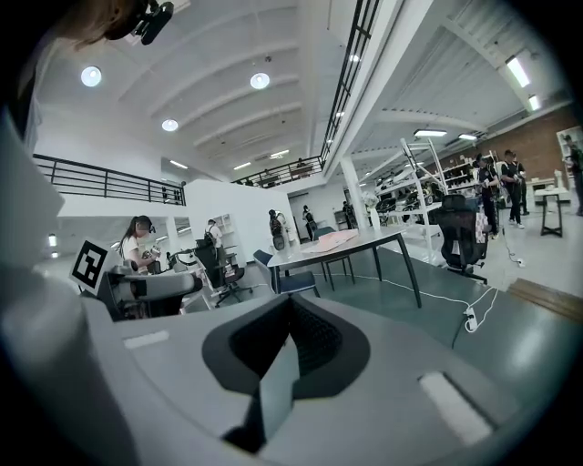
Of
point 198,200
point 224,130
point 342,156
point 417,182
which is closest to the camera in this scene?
point 417,182

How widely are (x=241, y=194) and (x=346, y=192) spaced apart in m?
4.72

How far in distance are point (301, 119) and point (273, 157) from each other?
3.04 metres

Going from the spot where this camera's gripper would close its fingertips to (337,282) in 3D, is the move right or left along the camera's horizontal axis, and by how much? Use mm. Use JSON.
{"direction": "right", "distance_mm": 665}

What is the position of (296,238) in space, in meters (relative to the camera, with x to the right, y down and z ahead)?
(0.121, 0.301, 4.089)

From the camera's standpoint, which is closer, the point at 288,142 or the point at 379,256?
the point at 379,256

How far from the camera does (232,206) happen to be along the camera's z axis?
456.7 centimetres

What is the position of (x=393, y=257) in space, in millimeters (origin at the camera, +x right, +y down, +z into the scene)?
(1739, 506, 2046)

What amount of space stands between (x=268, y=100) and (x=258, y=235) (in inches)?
219.65

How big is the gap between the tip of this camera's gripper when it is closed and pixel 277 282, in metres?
0.98

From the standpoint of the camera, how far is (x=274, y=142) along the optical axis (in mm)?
7532

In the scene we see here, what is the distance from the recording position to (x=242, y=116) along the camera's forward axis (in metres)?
4.95

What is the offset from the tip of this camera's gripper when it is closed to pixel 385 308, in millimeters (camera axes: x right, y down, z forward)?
(875, 704, 921)

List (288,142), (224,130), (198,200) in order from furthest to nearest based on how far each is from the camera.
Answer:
(288,142) > (224,130) > (198,200)

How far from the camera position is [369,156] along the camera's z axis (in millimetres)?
3731

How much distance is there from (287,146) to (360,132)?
7.13 metres

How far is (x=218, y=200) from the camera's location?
457.5 cm

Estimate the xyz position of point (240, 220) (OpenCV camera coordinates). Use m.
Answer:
(-1.780, -0.250, 4.586)

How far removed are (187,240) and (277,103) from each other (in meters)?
7.41

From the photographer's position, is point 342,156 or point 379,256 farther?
point 342,156

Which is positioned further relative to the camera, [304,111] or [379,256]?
[304,111]

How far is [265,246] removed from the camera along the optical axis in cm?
461.4

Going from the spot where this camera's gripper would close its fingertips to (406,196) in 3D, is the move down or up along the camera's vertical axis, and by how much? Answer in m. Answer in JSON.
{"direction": "up", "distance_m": 0.585}

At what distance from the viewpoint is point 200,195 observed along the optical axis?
15.117 ft

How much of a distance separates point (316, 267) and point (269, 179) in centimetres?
476.6

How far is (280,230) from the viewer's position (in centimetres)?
356.1

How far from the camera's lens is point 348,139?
2605 mm
